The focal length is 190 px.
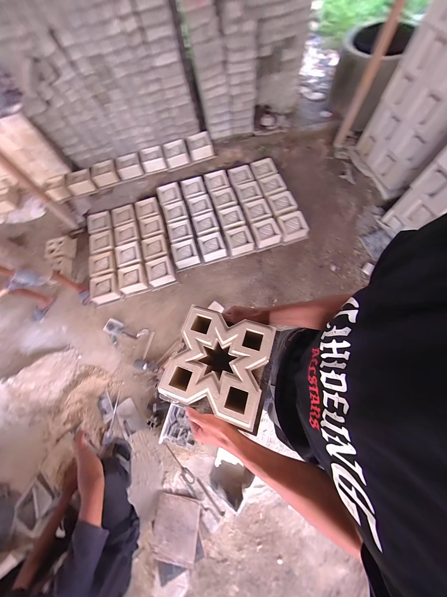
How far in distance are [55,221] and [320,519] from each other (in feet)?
9.436

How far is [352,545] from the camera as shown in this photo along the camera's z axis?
10.74 inches

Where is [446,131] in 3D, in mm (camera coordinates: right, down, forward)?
(1936, -1448, 1651)

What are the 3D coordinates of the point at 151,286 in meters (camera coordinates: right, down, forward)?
(-0.637, -0.105, 1.675)

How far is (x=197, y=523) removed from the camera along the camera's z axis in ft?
3.579

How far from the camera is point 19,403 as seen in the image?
138.0cm

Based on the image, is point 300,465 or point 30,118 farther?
point 30,118

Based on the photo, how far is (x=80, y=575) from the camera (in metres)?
0.670

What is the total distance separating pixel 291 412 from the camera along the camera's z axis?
16.22 inches

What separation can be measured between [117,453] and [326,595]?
135.4 centimetres

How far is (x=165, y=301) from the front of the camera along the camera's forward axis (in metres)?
1.656

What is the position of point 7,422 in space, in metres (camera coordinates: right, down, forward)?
(-1.582, 0.902, 1.391)

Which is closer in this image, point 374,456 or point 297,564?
point 374,456

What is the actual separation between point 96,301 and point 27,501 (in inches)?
50.48

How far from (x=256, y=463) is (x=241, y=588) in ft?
4.465

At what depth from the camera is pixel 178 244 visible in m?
1.688

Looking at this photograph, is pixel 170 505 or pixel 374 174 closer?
pixel 170 505

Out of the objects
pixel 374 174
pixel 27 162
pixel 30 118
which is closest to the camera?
pixel 30 118

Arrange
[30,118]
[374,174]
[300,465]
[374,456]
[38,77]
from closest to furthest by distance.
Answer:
1. [374,456]
2. [300,465]
3. [38,77]
4. [30,118]
5. [374,174]

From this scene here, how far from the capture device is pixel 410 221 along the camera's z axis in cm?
169.3

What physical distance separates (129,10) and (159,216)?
1149 millimetres

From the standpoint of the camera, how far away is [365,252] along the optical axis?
70.18 inches

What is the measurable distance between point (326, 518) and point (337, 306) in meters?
0.363
